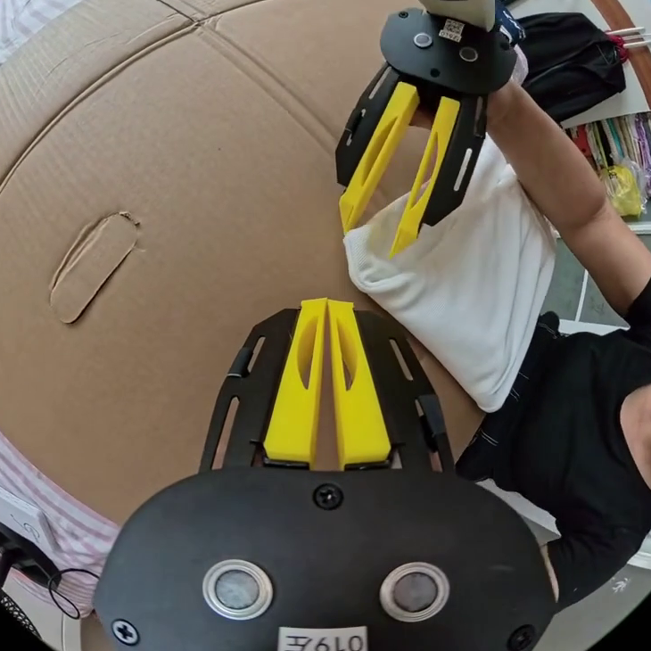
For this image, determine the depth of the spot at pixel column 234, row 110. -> 0.230 m
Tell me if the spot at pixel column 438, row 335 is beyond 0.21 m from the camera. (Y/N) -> Y
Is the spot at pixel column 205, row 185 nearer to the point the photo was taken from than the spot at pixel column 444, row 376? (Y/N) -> Y
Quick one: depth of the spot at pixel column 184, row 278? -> 0.248 m
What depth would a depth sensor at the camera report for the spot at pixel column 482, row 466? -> 0.594 m
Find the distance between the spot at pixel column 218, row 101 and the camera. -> 0.219 m
